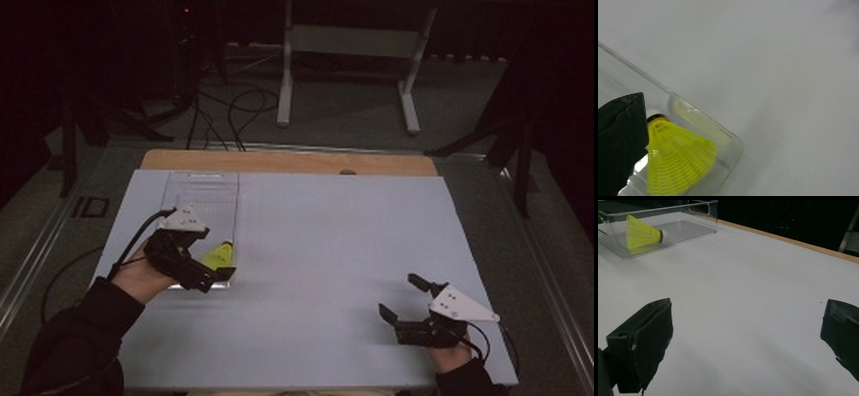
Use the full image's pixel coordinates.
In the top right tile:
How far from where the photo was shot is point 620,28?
0.308m

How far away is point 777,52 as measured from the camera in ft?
0.989

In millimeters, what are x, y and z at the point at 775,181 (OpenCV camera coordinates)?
(47, 84, 223)

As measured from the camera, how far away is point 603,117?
0.068 m

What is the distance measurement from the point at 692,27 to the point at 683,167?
198mm

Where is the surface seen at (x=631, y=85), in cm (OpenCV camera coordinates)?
(-11.6, -1.5, 26.6)

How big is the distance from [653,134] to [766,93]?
13.8 cm

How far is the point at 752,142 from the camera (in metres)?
0.240

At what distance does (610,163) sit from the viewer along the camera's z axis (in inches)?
2.60

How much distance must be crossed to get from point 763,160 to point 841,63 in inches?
6.92

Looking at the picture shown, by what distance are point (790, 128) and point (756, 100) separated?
5.0 centimetres

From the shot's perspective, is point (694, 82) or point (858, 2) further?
point (858, 2)

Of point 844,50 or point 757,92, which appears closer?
point 757,92

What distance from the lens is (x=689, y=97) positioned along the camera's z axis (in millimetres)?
262

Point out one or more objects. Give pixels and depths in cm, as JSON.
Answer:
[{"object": "shuttlecock", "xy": [675, 157], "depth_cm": 20.5}]

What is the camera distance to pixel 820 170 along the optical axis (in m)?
0.230

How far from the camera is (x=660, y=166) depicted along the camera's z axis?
0.206 meters

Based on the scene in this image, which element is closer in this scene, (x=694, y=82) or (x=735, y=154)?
(x=735, y=154)
